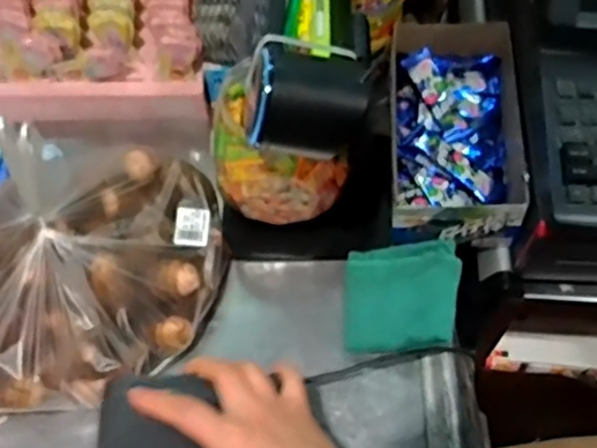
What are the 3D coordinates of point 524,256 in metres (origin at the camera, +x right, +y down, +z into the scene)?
(0.216, 0.031, 0.638)

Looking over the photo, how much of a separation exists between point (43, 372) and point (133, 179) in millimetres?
206

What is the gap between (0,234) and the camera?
617mm

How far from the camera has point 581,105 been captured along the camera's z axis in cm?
59.1

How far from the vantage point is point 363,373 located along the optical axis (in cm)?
62.3

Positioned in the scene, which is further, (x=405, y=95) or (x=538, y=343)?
(x=538, y=343)

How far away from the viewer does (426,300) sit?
62.0 centimetres

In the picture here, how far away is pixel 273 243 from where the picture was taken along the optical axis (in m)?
0.698

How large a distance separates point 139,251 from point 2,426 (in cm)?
20.4

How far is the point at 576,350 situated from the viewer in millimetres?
835

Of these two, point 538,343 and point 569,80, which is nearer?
point 569,80

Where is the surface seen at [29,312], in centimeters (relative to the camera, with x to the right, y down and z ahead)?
(-22.8, 7.5, 57.1)

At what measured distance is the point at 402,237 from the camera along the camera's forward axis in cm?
64.9

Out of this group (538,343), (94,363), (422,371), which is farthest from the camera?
(538,343)

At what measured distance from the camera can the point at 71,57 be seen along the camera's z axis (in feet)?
2.383

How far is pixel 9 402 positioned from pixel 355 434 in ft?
0.976

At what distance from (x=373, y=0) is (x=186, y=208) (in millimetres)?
276

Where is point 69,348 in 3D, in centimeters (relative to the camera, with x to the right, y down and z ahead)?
(-19.4, 10.5, 57.1)

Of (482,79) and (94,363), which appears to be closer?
(94,363)

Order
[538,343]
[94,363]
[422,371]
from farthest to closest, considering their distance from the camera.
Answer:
[538,343] → [422,371] → [94,363]

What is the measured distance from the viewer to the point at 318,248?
0.692 m

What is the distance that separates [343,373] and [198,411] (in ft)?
0.725

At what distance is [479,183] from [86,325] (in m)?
0.398
